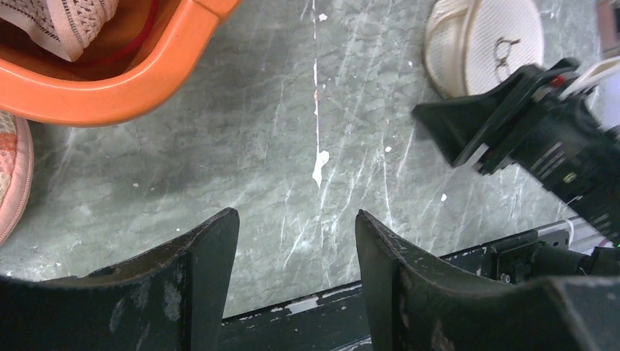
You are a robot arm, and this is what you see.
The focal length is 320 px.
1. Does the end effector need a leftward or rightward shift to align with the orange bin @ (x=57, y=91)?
Left.
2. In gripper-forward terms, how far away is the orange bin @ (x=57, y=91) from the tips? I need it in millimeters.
14 mm.
